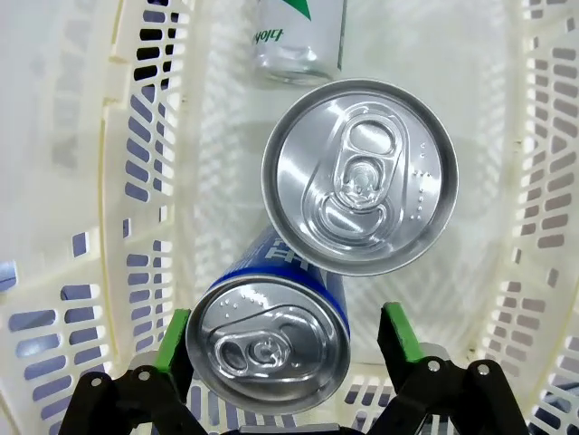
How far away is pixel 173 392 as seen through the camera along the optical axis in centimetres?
8.5

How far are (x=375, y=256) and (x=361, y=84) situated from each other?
1.80 inches

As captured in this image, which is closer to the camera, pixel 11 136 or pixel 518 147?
pixel 11 136

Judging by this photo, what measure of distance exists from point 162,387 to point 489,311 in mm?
226

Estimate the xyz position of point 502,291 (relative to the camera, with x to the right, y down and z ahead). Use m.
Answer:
(0.153, 0.048, 0.196)

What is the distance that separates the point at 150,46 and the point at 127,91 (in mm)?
33

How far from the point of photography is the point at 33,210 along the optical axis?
3.62 inches

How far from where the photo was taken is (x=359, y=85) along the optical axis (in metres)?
0.08

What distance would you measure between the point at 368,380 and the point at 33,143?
0.24 m

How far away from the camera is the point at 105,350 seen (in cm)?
14.2

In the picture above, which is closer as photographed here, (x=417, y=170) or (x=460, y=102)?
(x=417, y=170)

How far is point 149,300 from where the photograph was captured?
19.2 centimetres

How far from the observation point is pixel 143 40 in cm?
14.2

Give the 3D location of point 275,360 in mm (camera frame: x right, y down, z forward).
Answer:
(-4, 43, 97)

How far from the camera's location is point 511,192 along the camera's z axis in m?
0.19

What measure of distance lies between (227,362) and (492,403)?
83mm

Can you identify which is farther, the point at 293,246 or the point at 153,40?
the point at 153,40

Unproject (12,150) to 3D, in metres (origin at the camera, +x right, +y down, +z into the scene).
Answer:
(-0.089, -0.023, 0.077)

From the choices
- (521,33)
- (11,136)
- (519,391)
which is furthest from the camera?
(521,33)

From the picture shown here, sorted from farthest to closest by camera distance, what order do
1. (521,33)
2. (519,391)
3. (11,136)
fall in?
1. (521,33)
2. (519,391)
3. (11,136)

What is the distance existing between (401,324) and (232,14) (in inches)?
8.49

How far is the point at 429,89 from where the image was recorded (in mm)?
191

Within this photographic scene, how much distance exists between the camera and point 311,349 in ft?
0.32
